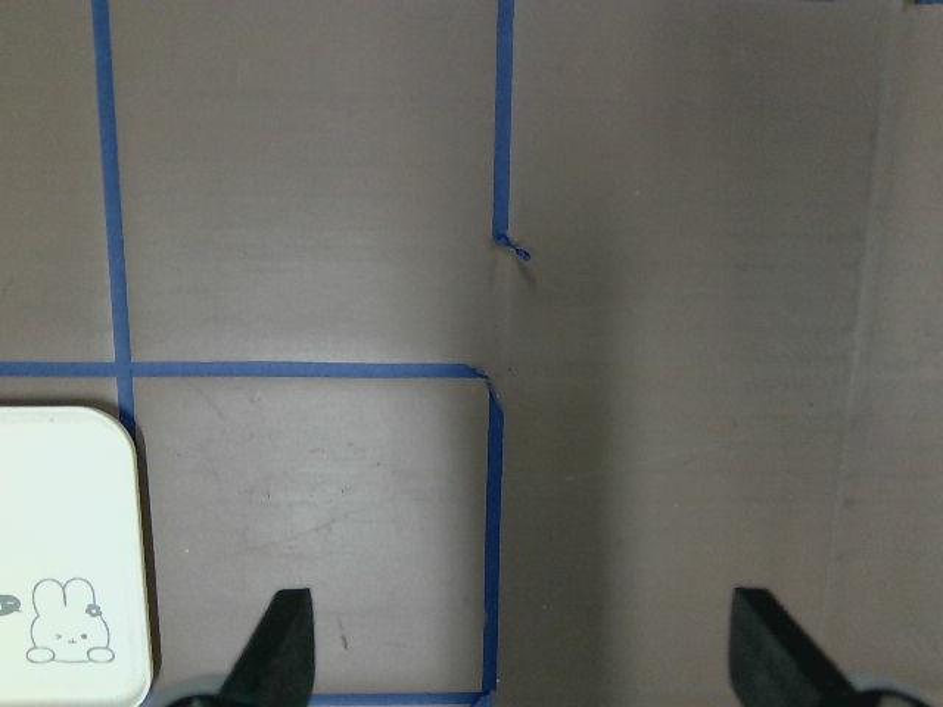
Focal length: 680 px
<question>left shift needed to align gripper with the small drawing at (69, 629)? Yes or no?</question>
<answer>Yes.</answer>
<question>From the wrist camera's point of view, how high or low is the small drawing at (69, 629) relative to the gripper's aim in inches?</question>
<answer>down by 6.4</answer>
<question>Along the approach direction, how far is the small drawing at (69, 629) past the fingertips in inches? Just the number.</question>
<answer>11.3</answer>
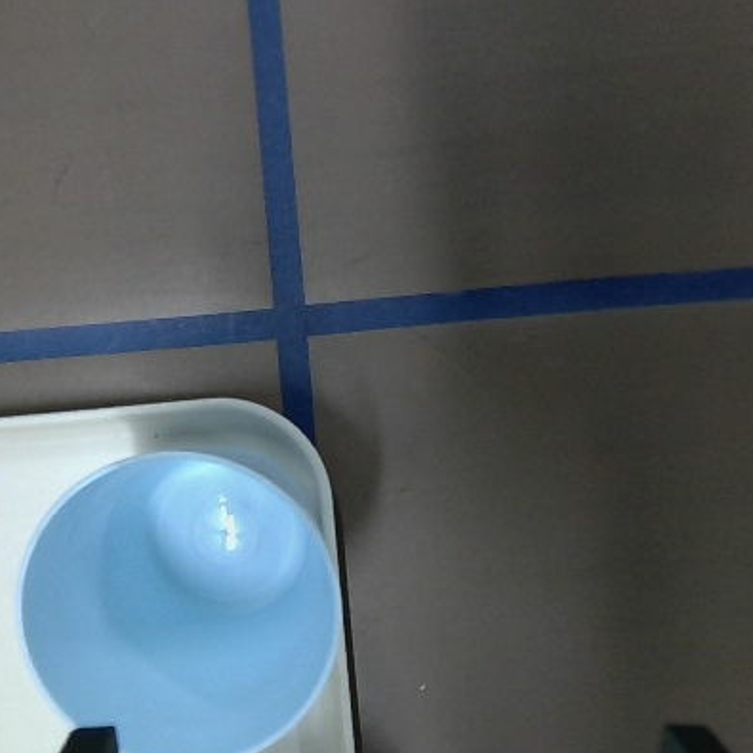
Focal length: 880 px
<question>left shift needed to align gripper with the blue cup at (182, 599)? Yes or no?</question>
<answer>Yes.</answer>
<question>Along the approach direction, how far is the blue cup at (182, 599) past the fingertips in inches? Just the number.</question>
<answer>4.9</answer>
